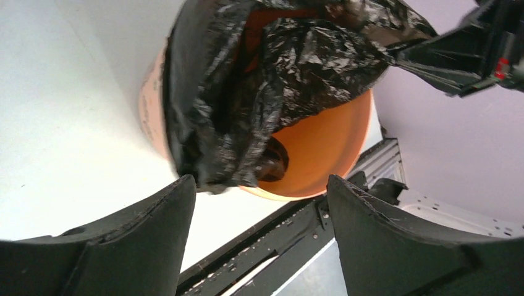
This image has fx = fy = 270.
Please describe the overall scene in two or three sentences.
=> A round container with an orange interior rests on a pale surface, and a shiny black plastic bag is draped into and over it. Two dark gripper fingers reach in from the bottom of the view. Further dark objects are visible at the right, near a pale surface with a purplish tint.
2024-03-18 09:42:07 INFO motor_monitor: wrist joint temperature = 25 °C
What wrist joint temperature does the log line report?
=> 25 °C
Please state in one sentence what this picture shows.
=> The picture shows a crumpled black plastic bag hanging over the rim of a round orange container, with dark gripper fingers in the foreground.
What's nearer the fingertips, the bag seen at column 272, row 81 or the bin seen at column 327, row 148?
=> The bag.
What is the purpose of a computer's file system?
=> A file system organises how data is stored and retrieved on a storage device.
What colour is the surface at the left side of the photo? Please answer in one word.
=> White
